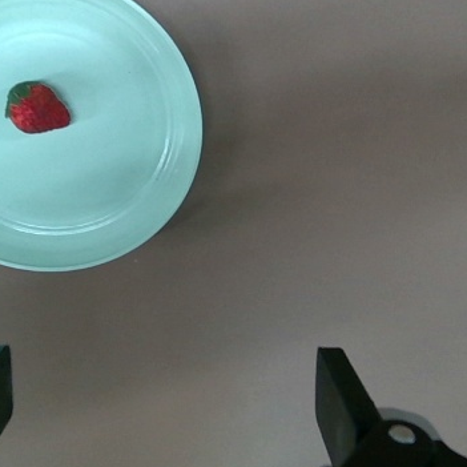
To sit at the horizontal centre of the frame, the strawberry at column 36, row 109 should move right.
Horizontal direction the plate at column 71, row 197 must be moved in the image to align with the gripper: right.
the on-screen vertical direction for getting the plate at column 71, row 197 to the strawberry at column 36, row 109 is up
